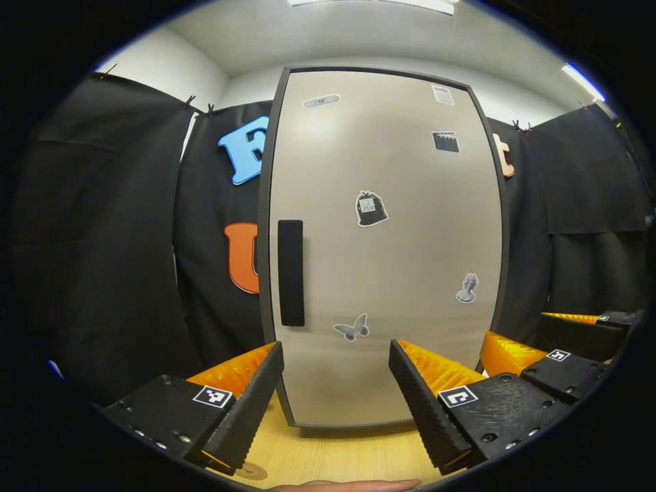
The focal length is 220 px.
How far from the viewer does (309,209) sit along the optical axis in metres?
0.275

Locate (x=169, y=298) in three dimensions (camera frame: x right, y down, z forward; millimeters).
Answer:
(-700, 258, 738)

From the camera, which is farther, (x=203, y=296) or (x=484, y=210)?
(x=203, y=296)

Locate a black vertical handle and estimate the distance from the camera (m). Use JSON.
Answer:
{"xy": [291, 272], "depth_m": 0.252}

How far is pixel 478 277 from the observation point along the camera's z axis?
0.856 feet

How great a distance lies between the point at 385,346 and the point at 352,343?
4.9cm

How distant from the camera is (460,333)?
26.5 centimetres

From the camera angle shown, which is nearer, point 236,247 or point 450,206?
point 450,206

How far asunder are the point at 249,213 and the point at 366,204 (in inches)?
26.77

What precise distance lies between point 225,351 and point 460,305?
1.006 metres

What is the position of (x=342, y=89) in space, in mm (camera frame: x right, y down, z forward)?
(17, -294, 270)

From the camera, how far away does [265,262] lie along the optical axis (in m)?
0.286

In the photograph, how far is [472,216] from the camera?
0.852ft

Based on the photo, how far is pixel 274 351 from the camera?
0.126 m

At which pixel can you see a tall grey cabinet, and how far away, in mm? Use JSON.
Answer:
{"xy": [385, 260], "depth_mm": 270}

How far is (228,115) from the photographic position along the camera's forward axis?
2.734 ft

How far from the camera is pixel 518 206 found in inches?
28.02

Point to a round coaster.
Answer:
[252,471]

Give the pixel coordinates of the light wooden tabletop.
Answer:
(344, 454)

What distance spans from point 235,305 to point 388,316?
2.451 feet
